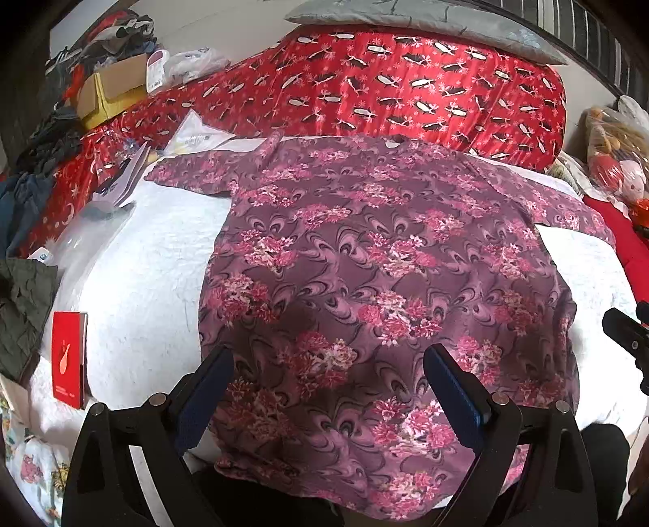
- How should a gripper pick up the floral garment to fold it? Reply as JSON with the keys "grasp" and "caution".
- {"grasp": "pinch a sleeve end or a hem corner", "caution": "lift gently so the thin fabric doesn't bunch up or snag"}
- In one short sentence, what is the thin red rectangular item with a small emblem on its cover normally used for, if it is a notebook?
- A notebook is normally used for writing notes.
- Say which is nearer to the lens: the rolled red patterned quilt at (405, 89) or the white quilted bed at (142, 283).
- Out of the rolled red patterned quilt at (405, 89) and the white quilted bed at (142, 283), closest to the camera is the white quilted bed.
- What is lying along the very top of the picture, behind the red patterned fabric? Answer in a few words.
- A grey pillow or cushion
